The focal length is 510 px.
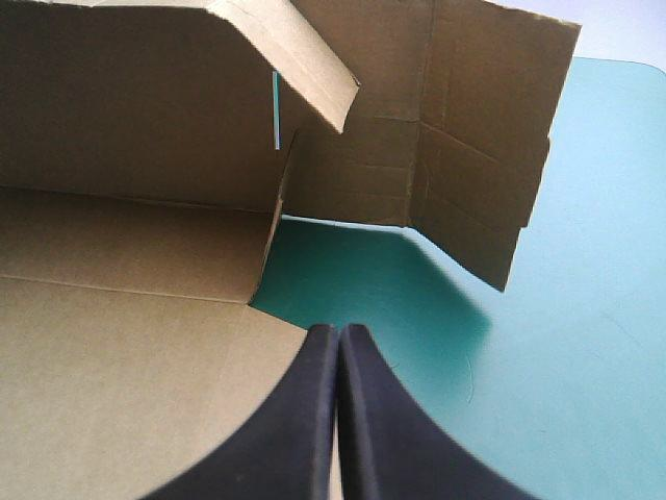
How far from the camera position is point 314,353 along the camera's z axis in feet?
0.333

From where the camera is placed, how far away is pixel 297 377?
9.2 centimetres

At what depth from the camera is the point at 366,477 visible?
6.4 cm

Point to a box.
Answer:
(125,135)

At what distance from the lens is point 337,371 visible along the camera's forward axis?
98mm

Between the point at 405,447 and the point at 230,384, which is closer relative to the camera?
the point at 405,447

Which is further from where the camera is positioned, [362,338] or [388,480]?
[362,338]

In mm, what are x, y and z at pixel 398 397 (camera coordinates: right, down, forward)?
(11, 29, 87)

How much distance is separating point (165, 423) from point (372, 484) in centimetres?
23.7

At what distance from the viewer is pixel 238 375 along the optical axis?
0.296 m

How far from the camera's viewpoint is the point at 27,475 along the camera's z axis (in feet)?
0.813

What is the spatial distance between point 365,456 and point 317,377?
0.025 meters

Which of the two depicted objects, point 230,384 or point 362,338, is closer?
point 362,338

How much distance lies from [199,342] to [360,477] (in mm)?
264

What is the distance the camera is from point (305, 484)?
0.061 m

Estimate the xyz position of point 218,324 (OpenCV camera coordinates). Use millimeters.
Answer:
(-70, 61, 318)

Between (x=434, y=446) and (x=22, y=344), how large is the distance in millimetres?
303

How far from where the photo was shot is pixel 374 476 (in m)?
0.064
